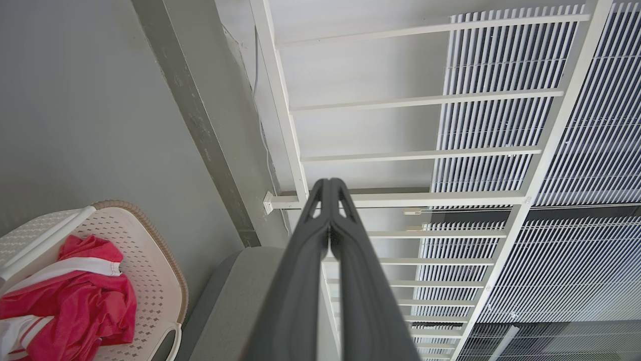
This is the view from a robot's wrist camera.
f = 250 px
**Please tell me the depth of the basket near (x=154, y=266) as seen from the camera.
a) 46.2 centimetres
b) 28.6 centimetres**
a

**Which one is closer to the lens, the spot at (x=530, y=18) or the spot at (x=92, y=287), in this image?
a) the spot at (x=530, y=18)
b) the spot at (x=92, y=287)**
b

**The spot at (x=134, y=56) is how far from the camera?
a) 140.9 centimetres
b) 85.3 centimetres
c) 232.9 centimetres
d) 51.6 centimetres**
d

